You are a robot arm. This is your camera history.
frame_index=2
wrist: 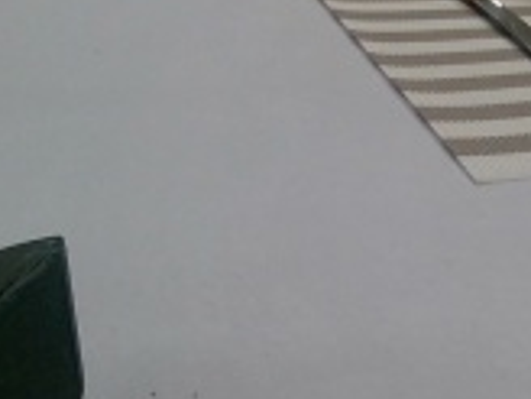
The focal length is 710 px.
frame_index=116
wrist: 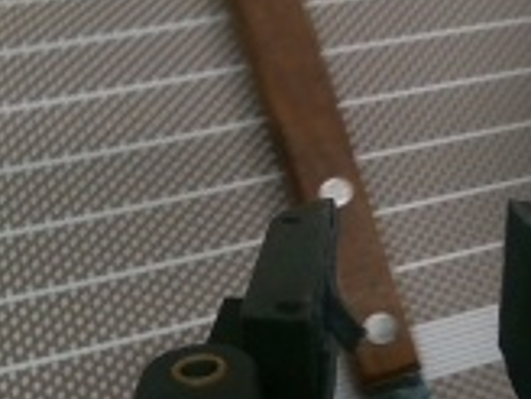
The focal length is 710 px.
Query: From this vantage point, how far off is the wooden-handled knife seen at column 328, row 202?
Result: 104 millimeters
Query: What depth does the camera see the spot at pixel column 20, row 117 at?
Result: 149 millimeters
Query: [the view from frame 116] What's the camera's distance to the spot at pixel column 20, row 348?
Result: 133 millimeters
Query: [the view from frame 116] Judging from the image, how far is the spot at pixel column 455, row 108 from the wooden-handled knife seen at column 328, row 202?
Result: 65 millimeters
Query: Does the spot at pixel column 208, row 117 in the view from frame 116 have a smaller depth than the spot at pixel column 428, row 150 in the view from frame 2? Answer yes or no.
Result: Yes
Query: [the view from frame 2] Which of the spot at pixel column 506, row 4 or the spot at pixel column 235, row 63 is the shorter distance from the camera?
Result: The spot at pixel column 235, row 63
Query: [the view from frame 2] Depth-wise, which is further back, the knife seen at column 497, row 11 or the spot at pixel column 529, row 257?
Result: The knife seen at column 497, row 11
